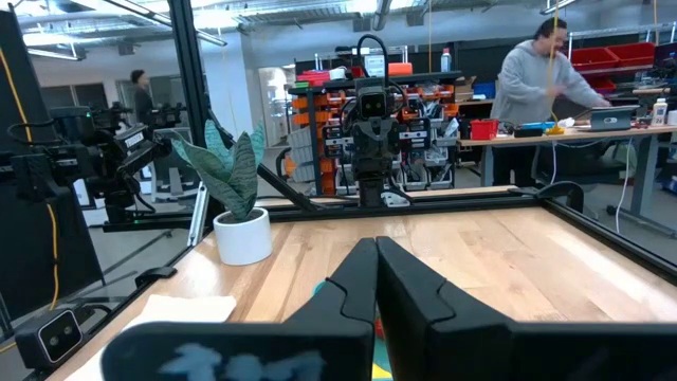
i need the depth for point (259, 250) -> 1.9 ft.
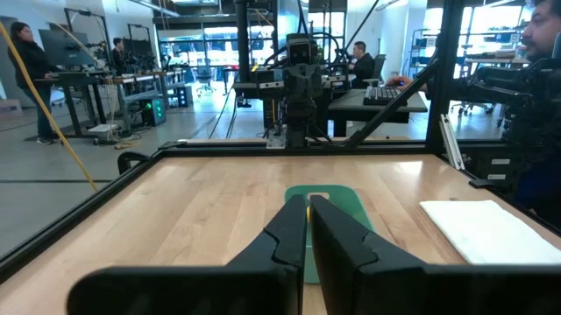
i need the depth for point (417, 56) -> 11.8 ft.
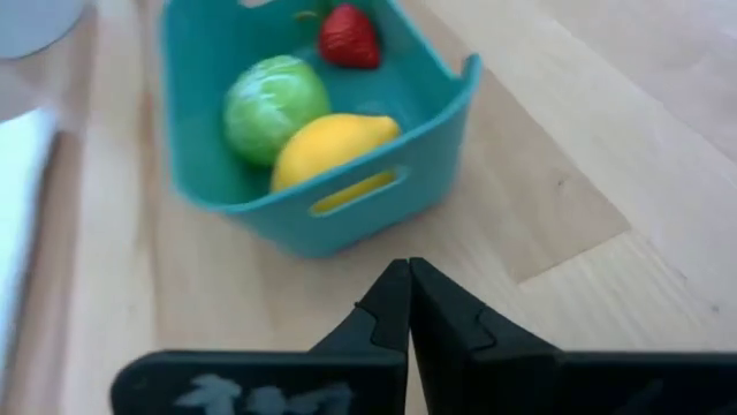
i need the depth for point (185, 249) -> 0.6 ft.
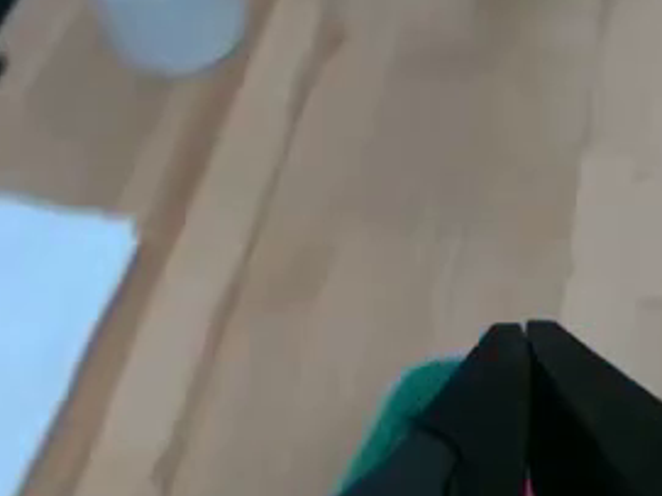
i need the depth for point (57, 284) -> 1.6 ft.
